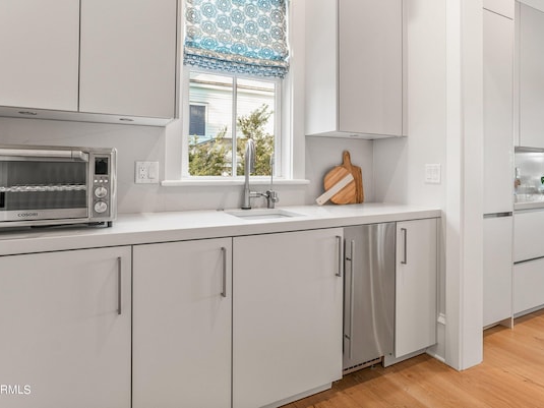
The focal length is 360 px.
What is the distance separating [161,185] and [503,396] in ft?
6.83

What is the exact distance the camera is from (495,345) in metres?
2.30

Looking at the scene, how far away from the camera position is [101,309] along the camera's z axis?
128cm

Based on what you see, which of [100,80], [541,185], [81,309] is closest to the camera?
[81,309]

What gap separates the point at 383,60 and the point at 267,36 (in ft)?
2.51

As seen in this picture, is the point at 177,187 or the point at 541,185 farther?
the point at 541,185

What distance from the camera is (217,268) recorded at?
1.46m

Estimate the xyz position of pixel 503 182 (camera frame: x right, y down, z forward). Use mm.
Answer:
(1581, -145, 2409)

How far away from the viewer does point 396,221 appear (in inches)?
76.8

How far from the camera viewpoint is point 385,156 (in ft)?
8.46

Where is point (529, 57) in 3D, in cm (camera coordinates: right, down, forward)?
(223, -127, 306)

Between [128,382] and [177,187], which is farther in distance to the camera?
[177,187]

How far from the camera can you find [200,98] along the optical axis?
225 centimetres

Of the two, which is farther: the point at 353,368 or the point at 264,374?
the point at 353,368

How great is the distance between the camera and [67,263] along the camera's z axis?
123cm

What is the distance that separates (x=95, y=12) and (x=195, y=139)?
2.87ft

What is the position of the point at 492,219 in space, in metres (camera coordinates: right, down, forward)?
(1.49, 0.10, 2.38)

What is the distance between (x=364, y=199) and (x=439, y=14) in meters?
1.26

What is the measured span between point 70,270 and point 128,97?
78 cm

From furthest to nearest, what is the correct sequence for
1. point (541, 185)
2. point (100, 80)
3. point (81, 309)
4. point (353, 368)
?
point (541, 185)
point (353, 368)
point (100, 80)
point (81, 309)

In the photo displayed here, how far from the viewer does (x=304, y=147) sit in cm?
246

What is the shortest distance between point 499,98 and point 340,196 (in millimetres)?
1244

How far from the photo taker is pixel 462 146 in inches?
77.2
